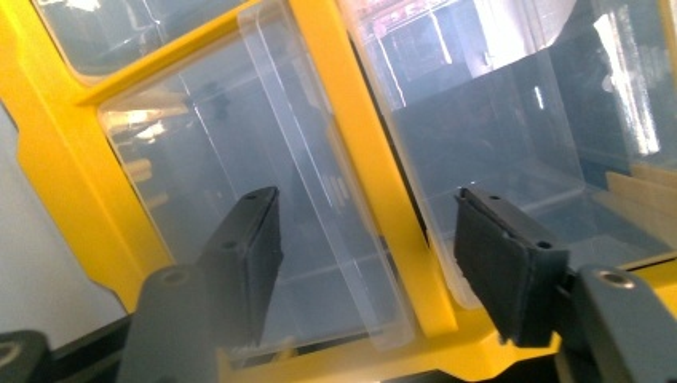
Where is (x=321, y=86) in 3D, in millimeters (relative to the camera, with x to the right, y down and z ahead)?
(-5, -31, 102)

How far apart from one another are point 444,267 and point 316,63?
7.6cm

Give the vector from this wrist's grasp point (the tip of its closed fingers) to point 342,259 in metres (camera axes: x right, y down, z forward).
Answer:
(-0.007, 0.015, -0.004)

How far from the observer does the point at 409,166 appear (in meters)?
0.112

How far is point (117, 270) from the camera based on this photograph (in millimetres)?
123

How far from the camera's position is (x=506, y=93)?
0.112 m

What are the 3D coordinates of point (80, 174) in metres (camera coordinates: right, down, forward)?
(-0.086, -0.005, 0.115)

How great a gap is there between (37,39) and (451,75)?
0.135 meters

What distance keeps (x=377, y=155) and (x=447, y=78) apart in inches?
1.41

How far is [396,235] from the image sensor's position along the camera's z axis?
0.108 meters

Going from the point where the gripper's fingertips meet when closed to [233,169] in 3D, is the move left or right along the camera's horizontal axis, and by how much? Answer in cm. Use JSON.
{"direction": "left", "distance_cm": 4.4}

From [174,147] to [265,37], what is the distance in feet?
0.176

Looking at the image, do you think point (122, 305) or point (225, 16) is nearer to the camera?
point (225, 16)

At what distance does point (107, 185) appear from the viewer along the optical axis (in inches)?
4.73

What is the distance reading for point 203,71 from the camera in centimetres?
11.2

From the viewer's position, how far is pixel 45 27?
0.115 metres

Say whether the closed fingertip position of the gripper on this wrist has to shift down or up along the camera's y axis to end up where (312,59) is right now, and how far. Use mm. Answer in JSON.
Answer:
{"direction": "up", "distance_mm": 44}

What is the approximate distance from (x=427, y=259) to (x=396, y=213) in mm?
18

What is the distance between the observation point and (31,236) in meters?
0.114

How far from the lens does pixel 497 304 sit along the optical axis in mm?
77

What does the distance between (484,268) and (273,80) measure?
7.5cm

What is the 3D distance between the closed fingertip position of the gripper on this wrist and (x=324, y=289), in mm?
37

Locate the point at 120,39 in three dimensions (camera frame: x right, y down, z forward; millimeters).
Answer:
(-74, -51, 117)
